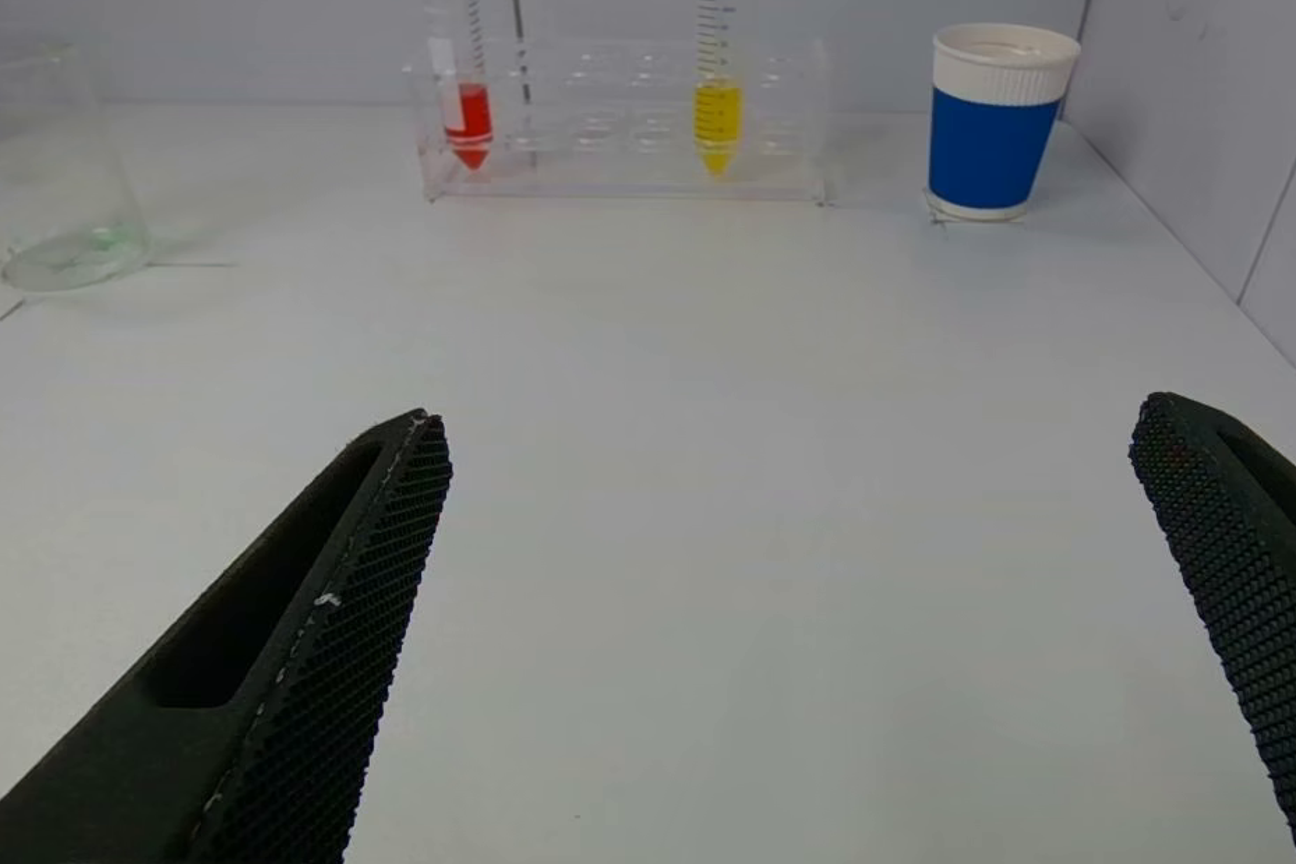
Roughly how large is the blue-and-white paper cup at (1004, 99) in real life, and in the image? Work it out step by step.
Actual size ≈ 11.0 cm
Edges: (1000, 219), (1008, 24)
Size in pixels = √((1008 − 1000)² + (219 − 24)²) = 195 px
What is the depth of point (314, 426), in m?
0.363
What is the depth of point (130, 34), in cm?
64.5
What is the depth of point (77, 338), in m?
0.412
